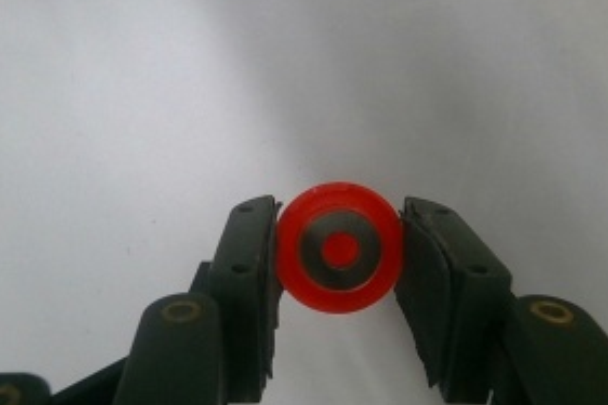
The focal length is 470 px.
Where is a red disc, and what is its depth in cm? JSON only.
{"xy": [332, 198], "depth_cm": 8.9}
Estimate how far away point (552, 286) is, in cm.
15.3
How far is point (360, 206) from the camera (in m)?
0.089
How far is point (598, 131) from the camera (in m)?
0.158
